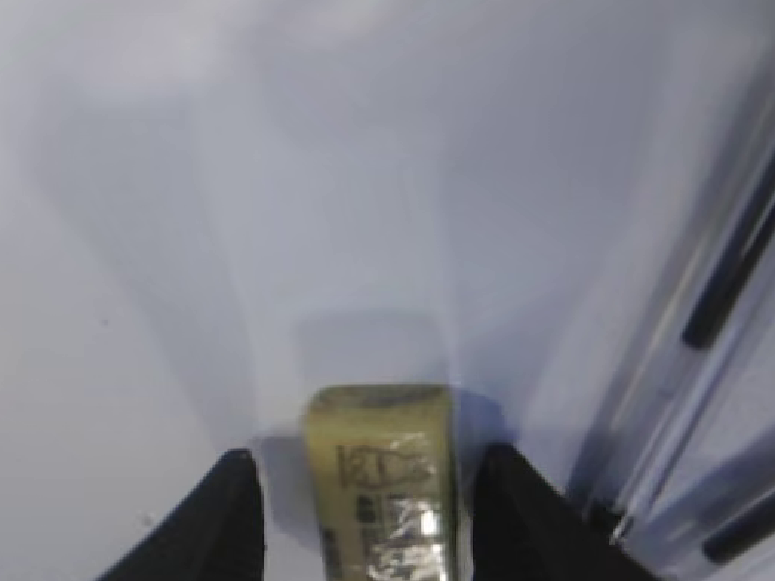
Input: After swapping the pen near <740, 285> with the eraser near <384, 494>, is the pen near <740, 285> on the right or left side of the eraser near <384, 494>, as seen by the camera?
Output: left
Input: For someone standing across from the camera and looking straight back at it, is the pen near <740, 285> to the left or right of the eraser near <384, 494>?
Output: left
